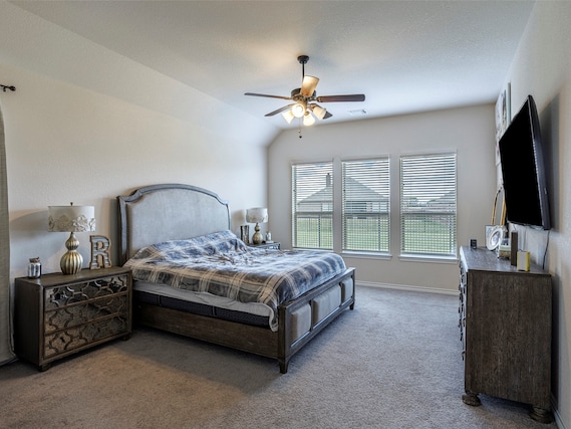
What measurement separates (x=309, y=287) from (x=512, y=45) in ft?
9.56

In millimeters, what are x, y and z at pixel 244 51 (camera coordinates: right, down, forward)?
(-394, -1553, 3183)

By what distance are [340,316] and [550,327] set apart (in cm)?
220

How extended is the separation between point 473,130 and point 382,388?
406 cm

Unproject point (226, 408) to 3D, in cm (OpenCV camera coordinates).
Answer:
(-39, 126, 217)

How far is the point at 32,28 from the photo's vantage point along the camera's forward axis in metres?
2.69

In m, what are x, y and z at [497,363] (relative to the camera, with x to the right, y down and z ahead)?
(1.35, 0.95, 2.15)

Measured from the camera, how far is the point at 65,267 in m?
3.02

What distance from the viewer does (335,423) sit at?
2.03 metres

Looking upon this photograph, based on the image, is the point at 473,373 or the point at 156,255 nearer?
the point at 473,373

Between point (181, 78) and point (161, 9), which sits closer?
point (161, 9)

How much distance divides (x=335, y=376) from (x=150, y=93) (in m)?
3.61

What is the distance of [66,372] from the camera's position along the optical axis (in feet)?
8.65

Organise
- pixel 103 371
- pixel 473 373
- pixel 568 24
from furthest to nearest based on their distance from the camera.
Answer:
pixel 103 371
pixel 473 373
pixel 568 24

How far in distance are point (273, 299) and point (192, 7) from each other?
234 cm

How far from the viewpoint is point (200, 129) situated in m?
4.98

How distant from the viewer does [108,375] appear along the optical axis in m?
2.59

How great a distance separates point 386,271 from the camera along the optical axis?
5490 millimetres

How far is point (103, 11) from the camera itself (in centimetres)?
254

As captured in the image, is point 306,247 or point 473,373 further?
point 306,247

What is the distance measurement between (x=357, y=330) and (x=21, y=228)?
133 inches

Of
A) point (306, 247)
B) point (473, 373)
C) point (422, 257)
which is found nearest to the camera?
point (473, 373)

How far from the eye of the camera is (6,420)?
6.62 feet
